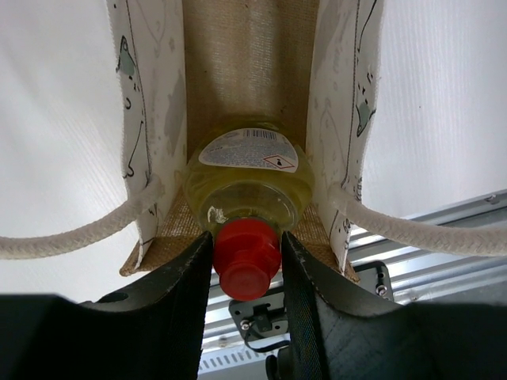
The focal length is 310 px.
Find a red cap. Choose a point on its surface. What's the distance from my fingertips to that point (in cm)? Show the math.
Where the fingertips would meet: at (245, 234), depth: about 14.9 cm
Red cap: at (247, 257), depth: about 12.8 cm
Ahead = object depth - fingertip depth = 12.8 - 14.9 = -2.1 cm
Right of the fingertips: about 0.1 cm
Down from the fingertips: about 0.7 cm
Straight-line distance = sqrt(ahead^2 + right^2 + down^2) = sqrt((-2.1)^2 + 0.1^2 + 0.7^2) = 2.2 cm
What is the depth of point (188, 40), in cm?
26.3
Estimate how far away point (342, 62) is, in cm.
17.2
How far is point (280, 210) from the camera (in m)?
0.167
